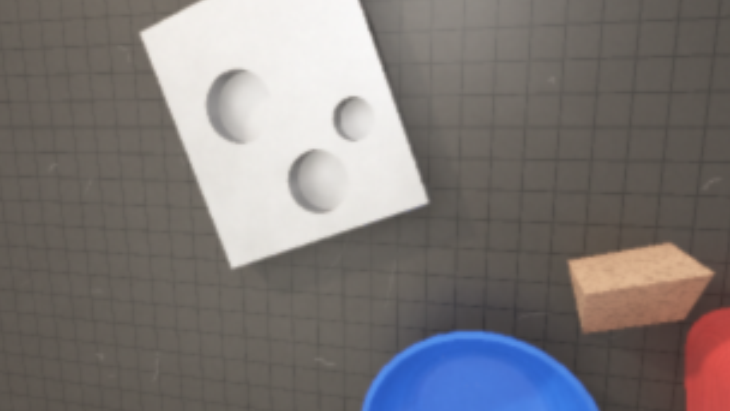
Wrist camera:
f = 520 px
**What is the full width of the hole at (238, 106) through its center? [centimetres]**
~3.9 centimeters

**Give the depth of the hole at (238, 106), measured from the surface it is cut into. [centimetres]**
~1.3 centimeters

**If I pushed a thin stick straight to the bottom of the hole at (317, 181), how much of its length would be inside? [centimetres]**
~1.5 centimeters

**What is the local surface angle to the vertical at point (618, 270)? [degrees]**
~0°

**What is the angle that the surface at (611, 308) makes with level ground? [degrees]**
~54°

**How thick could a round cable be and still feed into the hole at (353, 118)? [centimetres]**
~2.3 centimeters

